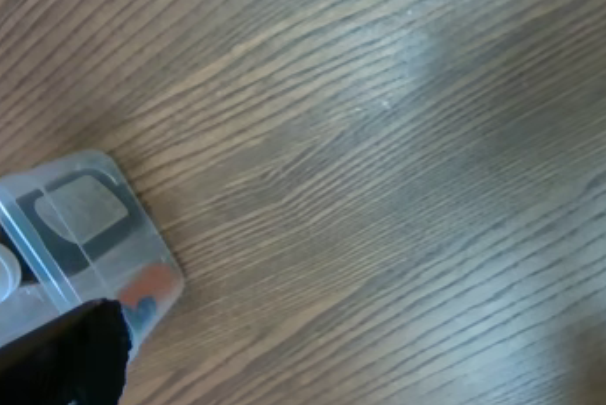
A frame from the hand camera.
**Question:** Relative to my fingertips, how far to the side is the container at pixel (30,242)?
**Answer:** Left 17.2 cm.

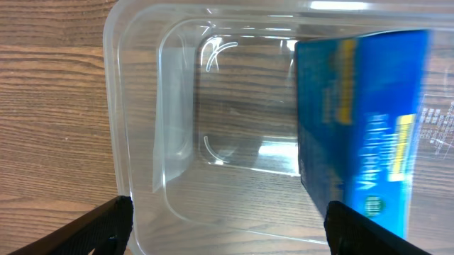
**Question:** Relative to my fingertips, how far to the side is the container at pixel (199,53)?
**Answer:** Left 2.1 cm.

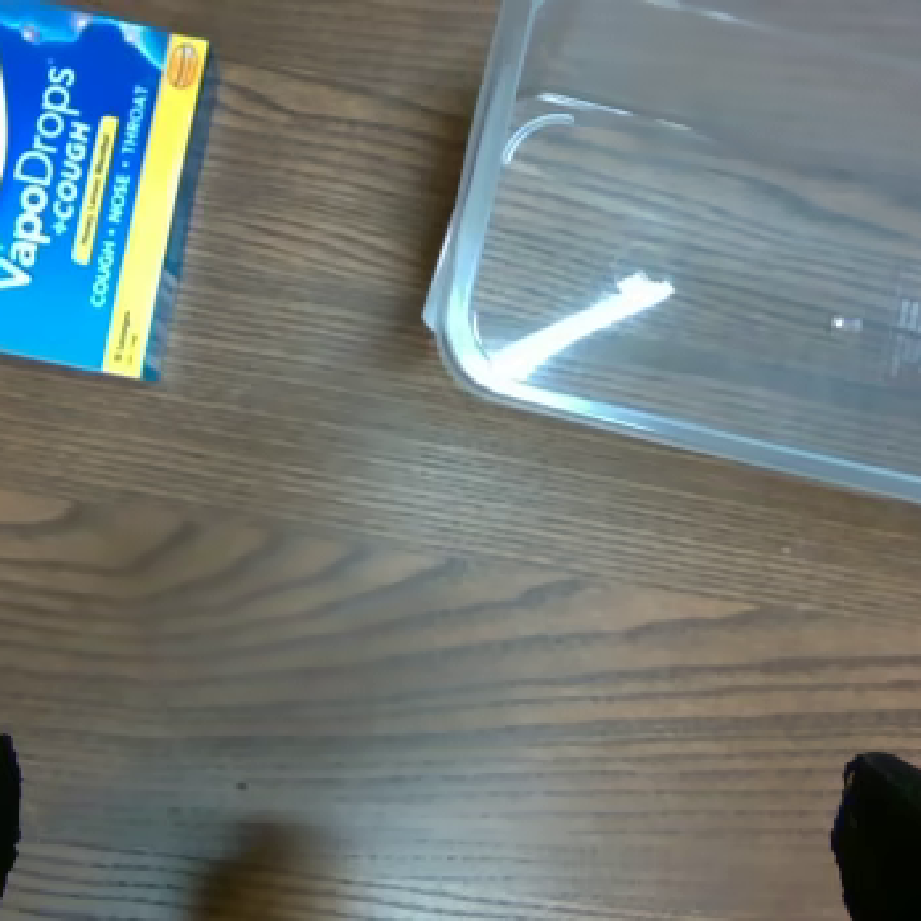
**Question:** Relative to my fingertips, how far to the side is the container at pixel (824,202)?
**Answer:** Right 15.2 cm.

